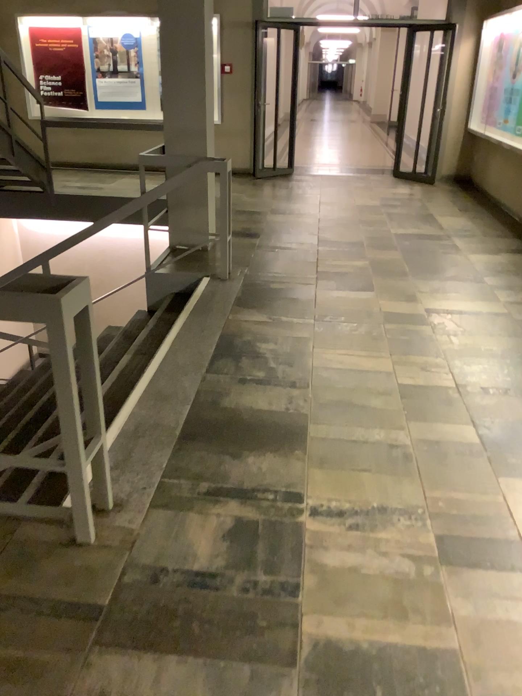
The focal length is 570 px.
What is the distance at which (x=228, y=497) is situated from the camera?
220cm

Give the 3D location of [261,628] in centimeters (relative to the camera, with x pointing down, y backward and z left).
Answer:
(84, -168, 0)

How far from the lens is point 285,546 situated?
1.97m

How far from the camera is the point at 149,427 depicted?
8.55 ft

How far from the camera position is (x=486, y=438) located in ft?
8.55

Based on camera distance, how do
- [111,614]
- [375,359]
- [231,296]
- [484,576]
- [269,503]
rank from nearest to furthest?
[111,614], [484,576], [269,503], [375,359], [231,296]

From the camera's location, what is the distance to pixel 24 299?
171cm

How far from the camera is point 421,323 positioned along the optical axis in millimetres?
3777

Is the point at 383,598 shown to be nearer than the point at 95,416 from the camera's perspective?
Yes

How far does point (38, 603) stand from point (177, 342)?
1896 millimetres

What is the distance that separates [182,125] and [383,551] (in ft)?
13.3

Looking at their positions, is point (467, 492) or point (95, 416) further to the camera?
point (467, 492)

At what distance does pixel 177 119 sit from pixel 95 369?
3.64 m

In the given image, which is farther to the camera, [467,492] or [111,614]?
[467,492]

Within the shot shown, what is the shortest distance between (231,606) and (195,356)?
1729 mm

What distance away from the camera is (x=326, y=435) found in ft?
8.54

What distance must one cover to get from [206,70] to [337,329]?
2.54 meters

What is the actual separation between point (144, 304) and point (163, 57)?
209 cm

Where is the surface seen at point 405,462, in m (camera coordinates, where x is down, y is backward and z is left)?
(0.52, -2.43, -0.61)

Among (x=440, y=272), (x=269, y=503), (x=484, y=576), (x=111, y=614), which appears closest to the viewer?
(x=111, y=614)

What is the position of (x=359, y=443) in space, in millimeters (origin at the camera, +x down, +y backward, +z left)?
(456, -2549, -439)

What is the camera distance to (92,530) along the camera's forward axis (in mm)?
2023

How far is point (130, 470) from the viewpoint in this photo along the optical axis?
233 centimetres
